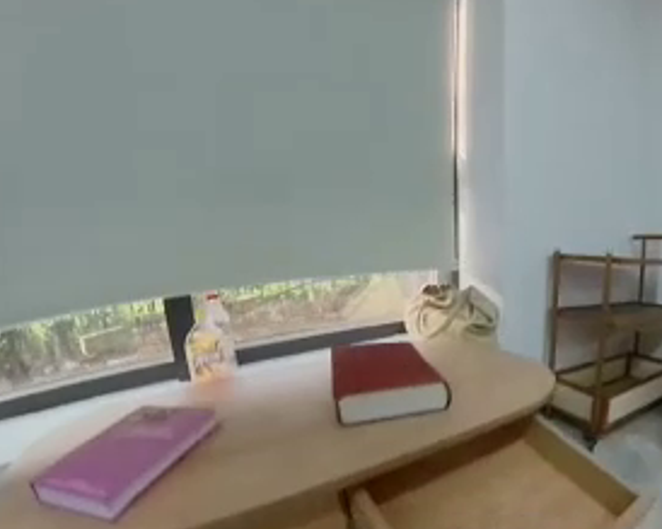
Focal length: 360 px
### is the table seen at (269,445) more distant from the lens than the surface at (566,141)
No.

